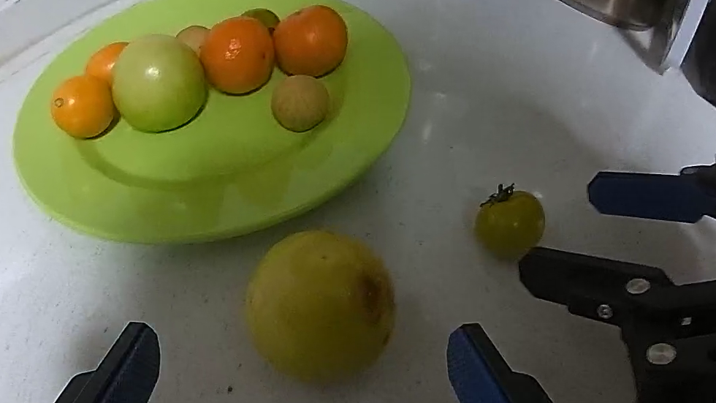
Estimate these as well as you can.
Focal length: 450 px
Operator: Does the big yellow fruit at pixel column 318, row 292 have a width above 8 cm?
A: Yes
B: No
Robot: B
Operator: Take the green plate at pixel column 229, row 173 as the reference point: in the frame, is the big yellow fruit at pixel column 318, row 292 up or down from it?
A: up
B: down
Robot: B
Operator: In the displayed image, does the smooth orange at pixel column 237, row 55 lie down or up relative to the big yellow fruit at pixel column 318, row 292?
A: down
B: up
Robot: B
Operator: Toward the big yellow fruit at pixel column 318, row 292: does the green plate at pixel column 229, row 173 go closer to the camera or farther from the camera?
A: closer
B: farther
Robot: A
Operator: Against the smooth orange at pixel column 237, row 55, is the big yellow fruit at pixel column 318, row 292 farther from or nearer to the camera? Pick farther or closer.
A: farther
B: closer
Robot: B
